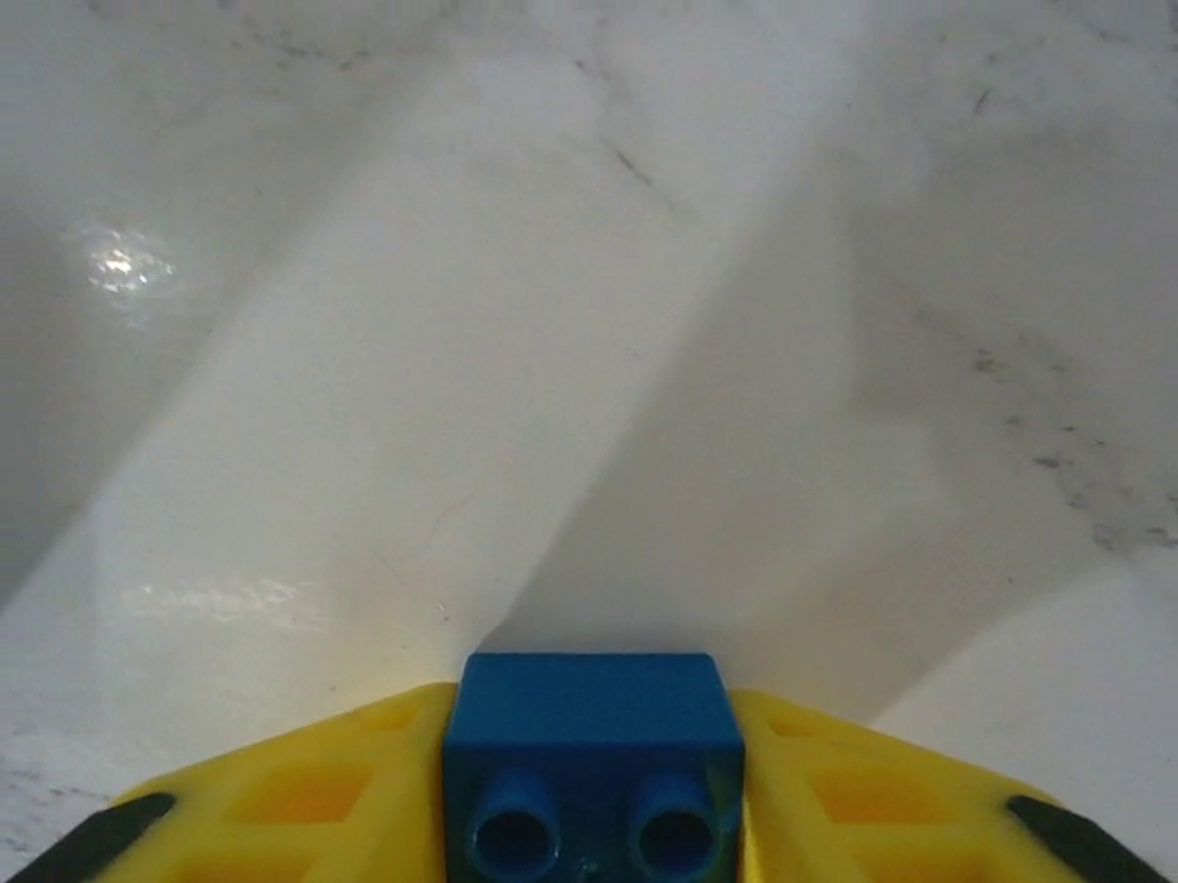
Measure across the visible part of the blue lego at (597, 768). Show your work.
Actual size ≈ 3.2 cm
Endpoints: (444, 768), (742, 768)
Size in pixels = 742 - 444 = 298 px
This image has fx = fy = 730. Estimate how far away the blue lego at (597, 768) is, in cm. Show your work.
Depth = focal length * actual size / size in pixels = 730 * 3.2 / 298 = 7.8 cm
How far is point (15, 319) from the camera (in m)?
0.083
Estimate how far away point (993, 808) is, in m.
0.062
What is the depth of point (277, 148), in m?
0.080
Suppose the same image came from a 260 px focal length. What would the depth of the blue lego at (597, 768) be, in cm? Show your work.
Depth = focal length * actual size / size in pixels = 260 * 3.2 / 298 = 2.8 cm
